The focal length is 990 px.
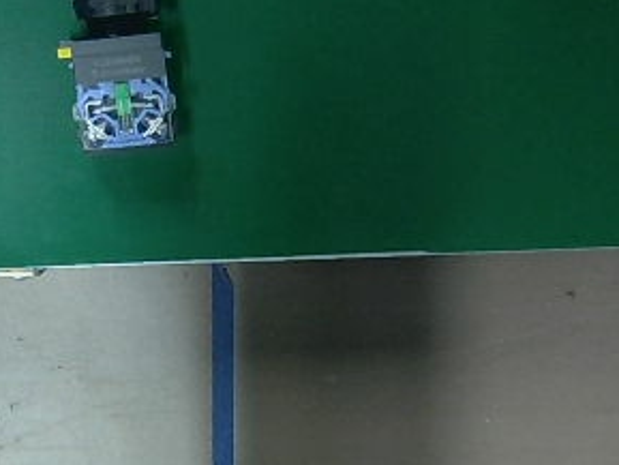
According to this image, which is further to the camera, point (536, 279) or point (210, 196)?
point (536, 279)

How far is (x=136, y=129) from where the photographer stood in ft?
1.172

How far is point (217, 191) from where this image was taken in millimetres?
385

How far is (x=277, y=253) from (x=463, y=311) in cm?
12.2

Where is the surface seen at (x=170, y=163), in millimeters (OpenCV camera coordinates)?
(-53, -27, 382)

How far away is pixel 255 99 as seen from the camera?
38.4 centimetres

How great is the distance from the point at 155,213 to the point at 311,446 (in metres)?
0.154

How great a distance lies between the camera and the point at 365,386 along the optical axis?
47.3cm

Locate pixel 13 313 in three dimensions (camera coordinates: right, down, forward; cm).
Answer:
(-13.7, 3.7, 44.9)

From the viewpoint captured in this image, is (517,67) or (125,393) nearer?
(517,67)

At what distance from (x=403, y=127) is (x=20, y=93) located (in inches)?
5.77

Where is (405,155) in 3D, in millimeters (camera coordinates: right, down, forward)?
(36, -29, 393)

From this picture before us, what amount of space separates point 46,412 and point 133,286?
0.075m

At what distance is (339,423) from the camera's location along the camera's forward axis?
47.3 cm

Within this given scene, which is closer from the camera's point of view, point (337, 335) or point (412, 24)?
point (412, 24)

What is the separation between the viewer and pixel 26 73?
373mm

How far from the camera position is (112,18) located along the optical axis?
1.198 feet

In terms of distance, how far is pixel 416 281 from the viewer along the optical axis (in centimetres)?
47.0

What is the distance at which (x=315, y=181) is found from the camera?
1.279ft

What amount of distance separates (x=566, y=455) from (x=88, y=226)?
258mm

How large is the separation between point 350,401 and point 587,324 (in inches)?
4.53
